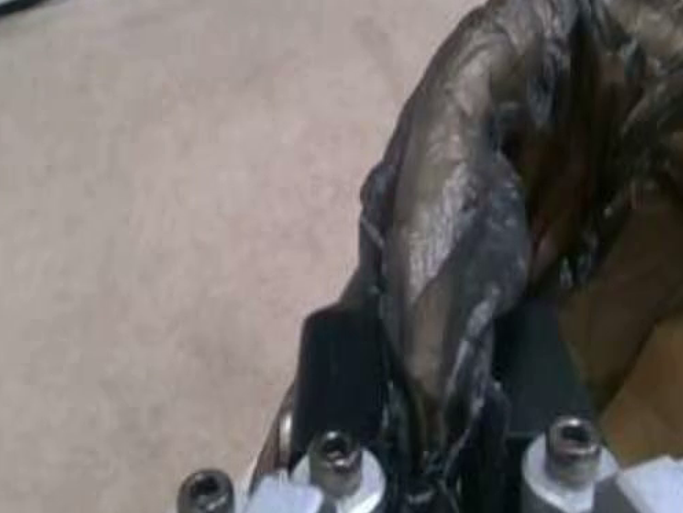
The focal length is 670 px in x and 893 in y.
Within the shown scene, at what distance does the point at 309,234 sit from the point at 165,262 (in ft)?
0.619

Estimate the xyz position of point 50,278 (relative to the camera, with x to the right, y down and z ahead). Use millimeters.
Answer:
(-373, 22, 871)

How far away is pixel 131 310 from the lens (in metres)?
0.830

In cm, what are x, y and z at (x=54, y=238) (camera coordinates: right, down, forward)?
(-38.6, -1.7, 91.6)

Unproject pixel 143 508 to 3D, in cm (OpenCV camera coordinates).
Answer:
(-19.5, 18.7, 66.5)

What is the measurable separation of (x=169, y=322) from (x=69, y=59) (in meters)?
0.573

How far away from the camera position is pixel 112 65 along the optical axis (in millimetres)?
1183

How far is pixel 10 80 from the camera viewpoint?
1.171 m

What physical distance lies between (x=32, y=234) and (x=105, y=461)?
336 millimetres

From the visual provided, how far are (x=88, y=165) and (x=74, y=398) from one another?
13.80 inches

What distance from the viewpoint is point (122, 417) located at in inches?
28.81

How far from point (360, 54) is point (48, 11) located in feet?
2.042

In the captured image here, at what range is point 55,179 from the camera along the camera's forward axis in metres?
0.997

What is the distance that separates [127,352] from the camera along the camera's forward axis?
78.6 cm

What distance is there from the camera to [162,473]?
688mm

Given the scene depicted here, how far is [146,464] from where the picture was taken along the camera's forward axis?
2.285 feet

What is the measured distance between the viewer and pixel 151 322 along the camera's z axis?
81.5 cm
